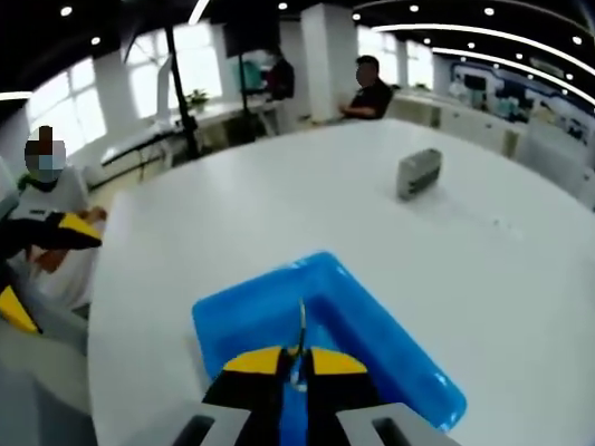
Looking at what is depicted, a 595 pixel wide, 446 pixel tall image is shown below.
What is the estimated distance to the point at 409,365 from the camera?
12.1cm

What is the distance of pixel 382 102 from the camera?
171.6cm

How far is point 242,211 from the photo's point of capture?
375 millimetres

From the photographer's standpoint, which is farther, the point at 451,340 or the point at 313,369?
the point at 451,340

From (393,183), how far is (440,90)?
6.50 m

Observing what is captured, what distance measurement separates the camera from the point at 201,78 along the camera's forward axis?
126.15 inches

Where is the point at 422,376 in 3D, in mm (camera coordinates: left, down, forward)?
(-79, 95, 110)

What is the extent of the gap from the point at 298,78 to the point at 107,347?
4476 millimetres

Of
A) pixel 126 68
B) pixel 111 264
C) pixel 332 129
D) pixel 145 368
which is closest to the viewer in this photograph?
pixel 145 368

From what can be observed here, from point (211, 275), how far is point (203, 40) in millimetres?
4304

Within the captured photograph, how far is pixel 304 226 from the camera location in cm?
32.5

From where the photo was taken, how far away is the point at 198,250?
30.1 cm

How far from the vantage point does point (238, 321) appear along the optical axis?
0.18 m

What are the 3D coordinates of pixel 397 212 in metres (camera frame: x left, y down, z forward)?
(-0.153, -0.017, 0.338)

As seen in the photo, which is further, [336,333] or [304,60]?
[304,60]

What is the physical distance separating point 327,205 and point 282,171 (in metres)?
0.18

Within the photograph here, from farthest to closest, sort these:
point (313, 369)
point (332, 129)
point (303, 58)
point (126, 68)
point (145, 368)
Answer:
point (303, 58)
point (126, 68)
point (332, 129)
point (145, 368)
point (313, 369)

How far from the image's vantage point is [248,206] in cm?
38.4

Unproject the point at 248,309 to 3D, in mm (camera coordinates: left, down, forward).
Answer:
(41, 71, 184)

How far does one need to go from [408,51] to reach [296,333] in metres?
6.29

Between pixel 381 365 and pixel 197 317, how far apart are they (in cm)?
14.5

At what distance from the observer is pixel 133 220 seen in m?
0.39

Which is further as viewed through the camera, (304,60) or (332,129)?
(304,60)
